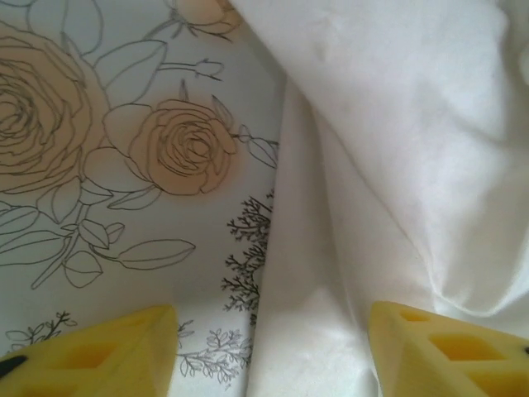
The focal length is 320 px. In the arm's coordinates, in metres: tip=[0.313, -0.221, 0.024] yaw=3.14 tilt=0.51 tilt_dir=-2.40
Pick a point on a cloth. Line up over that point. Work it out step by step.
Cloth: at (401, 206)
Going straight down, the gripper lands at: (261, 303)
Gap right in the picture ~ 0.047 m
Gap up in the picture ~ 0.029 m
Picture right, in the arm's axes = (cos(yaw), sin(yaw)) = (cos(3.14), sin(3.14)) = (-1.000, 0.002)
Picture up, in the arm's axes = (-sin(yaw), cos(yaw)) = (-0.002, -1.000)
Move = gap right * picture right + gap up * picture up = 0.047 * (-1.000, 0.002) + 0.029 * (-0.002, -1.000) = (-0.047, -0.029) m
Goal = tip + move = (0.313, -0.221) + (-0.047, -0.029) = (0.266, -0.250) m
Distance to move = sqrt((-0.047)**2 + (-0.029)**2) = 0.055 m
Lined up already (within 0.02 m)? 0.055 >= 0.02, so no
